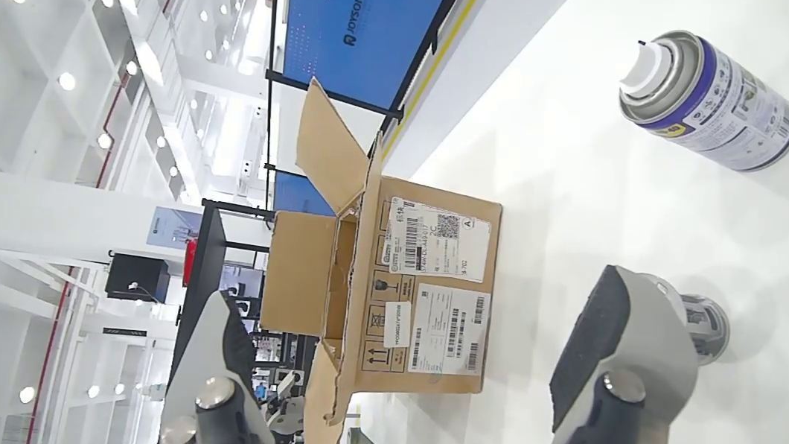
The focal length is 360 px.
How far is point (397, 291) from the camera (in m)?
0.40
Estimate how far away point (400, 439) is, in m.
0.66
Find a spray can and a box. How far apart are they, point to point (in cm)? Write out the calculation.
Spray can: pixel (683, 91), depth ≈ 15.8 cm
Box: pixel (392, 279), depth ≈ 39.5 cm
Gap in the image plane ≈ 18.8 cm
Depth gap = 39.5 − 15.8 = 23.7 cm
Total distance = √(gap in the image plane² + depth gap²) = √(18.8² + 23.7²) = 30.3 cm
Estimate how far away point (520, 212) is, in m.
0.42
